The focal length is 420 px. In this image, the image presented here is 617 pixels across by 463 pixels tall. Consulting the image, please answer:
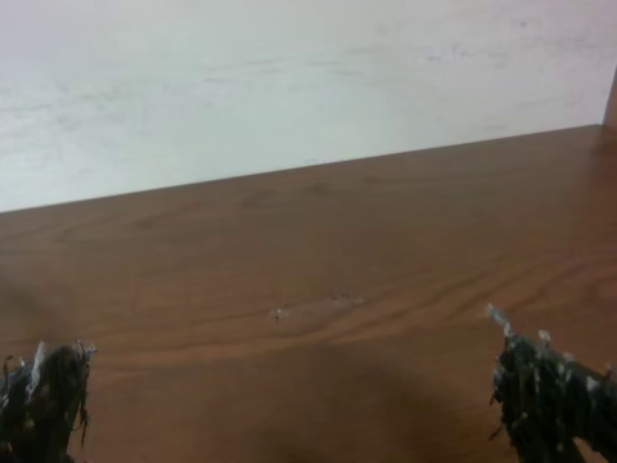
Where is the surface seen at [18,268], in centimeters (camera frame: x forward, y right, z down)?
(45.0, -33.0, 4.2)

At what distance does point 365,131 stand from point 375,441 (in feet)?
1.489

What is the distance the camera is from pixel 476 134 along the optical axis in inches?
25.62

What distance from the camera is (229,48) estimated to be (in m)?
0.529

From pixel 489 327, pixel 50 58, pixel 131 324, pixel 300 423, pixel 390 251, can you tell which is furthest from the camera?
pixel 50 58

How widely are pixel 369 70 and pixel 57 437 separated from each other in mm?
574

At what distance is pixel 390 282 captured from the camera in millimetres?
388

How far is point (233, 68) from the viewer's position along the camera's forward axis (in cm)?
54.2

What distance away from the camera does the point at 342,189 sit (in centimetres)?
55.6

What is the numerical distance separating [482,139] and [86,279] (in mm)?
584

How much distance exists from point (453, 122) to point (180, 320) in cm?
48.9

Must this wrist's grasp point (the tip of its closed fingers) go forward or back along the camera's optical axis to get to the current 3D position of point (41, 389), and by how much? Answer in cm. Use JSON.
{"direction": "back", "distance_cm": 1.8}

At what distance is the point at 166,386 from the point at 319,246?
0.210 meters

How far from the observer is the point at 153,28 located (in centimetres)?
50.3

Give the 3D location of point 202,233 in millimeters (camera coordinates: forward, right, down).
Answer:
(488, -126, 2)

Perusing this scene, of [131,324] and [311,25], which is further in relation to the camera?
[311,25]

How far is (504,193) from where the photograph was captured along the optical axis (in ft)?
1.684

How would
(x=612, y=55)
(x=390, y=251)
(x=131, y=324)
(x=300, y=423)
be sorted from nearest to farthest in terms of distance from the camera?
(x=300, y=423) < (x=131, y=324) < (x=390, y=251) < (x=612, y=55)

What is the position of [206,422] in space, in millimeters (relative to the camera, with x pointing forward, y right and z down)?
(275, -69, 128)

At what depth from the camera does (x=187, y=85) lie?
0.542 m

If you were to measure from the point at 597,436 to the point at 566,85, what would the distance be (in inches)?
27.61

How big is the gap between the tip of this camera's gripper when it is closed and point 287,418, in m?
0.201

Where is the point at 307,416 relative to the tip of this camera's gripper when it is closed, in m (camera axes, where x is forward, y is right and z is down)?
(0.181, 0.006, 0.087)

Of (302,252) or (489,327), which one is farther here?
(302,252)

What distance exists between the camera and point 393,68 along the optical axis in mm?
579

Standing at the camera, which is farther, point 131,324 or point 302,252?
point 302,252

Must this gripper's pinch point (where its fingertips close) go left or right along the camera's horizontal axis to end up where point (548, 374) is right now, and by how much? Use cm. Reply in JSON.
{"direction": "right", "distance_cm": 5.1}
